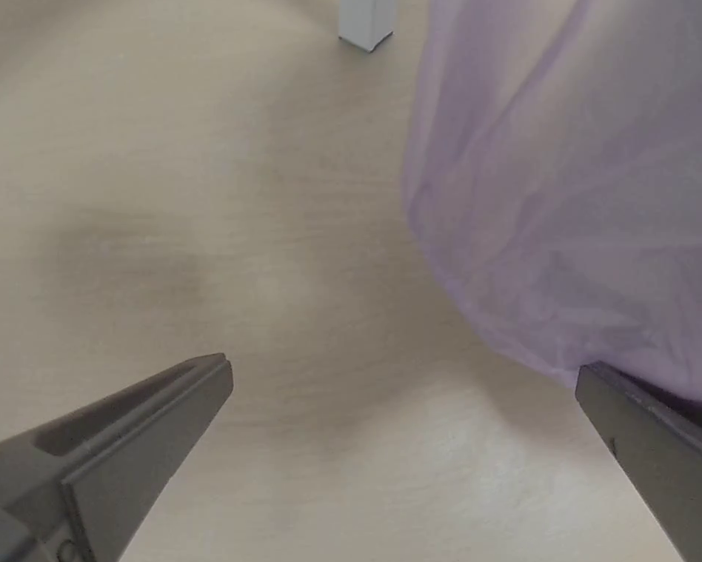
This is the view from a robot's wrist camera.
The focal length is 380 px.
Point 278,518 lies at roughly 14.4 cm from the camera.
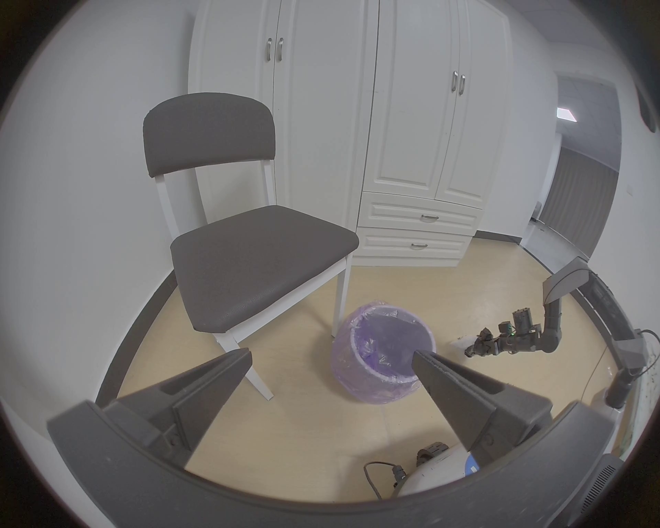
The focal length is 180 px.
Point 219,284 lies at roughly 26.3 cm from the camera.
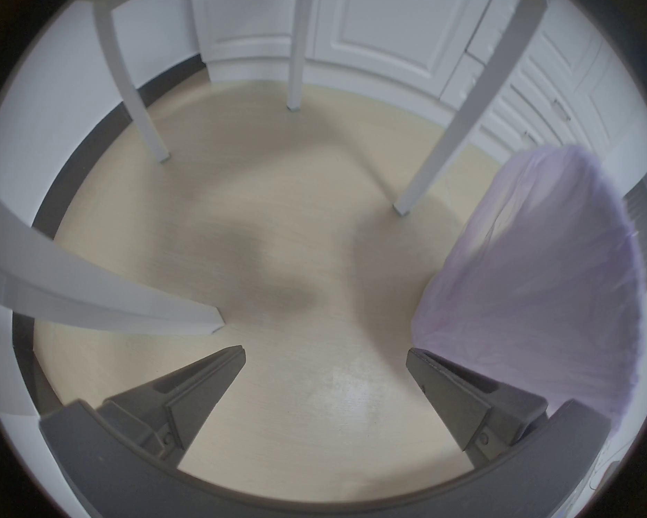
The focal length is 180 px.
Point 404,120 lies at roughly 43.0 cm from the camera.
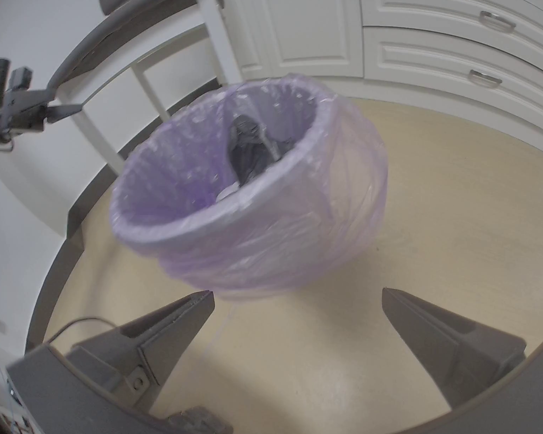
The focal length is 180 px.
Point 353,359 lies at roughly 20.4 cm from the camera.
